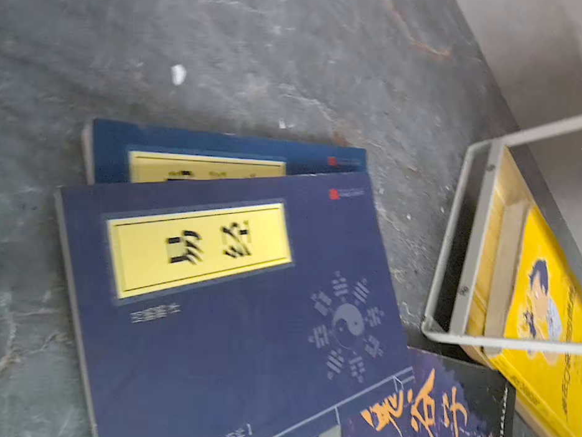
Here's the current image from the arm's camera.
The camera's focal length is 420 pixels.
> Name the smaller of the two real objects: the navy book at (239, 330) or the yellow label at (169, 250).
yellow label
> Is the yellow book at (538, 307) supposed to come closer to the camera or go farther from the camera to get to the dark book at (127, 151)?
closer
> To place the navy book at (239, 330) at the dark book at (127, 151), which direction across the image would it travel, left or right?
left
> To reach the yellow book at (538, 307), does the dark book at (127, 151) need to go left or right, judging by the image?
right
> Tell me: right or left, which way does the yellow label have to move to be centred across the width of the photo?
right
